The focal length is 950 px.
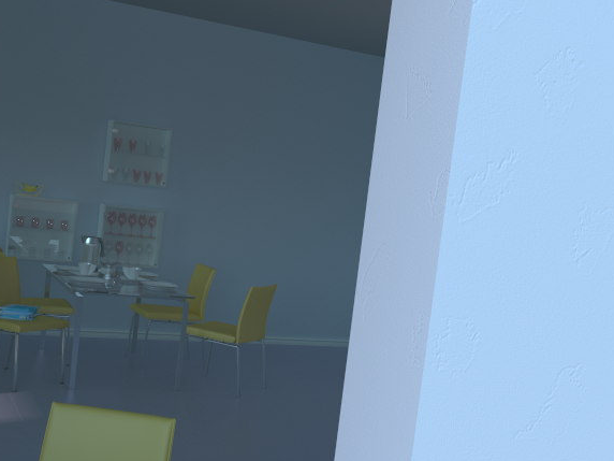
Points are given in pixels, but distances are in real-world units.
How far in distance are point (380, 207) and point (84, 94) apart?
6299 millimetres

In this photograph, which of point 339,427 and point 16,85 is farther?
point 16,85

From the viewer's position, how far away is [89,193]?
7304 mm

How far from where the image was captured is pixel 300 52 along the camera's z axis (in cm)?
785

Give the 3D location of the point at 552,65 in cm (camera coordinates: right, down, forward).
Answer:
(29, -20, 113)

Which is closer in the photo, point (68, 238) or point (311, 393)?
point (311, 393)

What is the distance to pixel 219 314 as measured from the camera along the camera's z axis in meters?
7.79

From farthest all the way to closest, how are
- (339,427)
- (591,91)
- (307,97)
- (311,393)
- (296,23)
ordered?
1. (307,97)
2. (296,23)
3. (311,393)
4. (339,427)
5. (591,91)

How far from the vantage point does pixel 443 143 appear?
111cm

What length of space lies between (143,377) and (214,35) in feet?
9.23

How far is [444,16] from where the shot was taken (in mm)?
1135

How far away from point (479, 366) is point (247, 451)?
3818 mm

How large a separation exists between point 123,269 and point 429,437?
5420 millimetres

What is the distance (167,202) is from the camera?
7.54m

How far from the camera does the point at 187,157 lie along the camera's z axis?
24.8 ft

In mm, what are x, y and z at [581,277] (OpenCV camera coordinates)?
(348, 59, 1182)

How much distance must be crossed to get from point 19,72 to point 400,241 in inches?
249

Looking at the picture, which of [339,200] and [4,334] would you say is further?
[339,200]

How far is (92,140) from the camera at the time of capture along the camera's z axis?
728 centimetres

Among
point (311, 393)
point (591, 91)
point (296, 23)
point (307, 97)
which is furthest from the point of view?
point (307, 97)

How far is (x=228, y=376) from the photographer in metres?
6.52

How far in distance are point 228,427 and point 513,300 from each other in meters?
4.25

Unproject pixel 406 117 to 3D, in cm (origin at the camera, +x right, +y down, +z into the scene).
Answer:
(13, -14, 120)
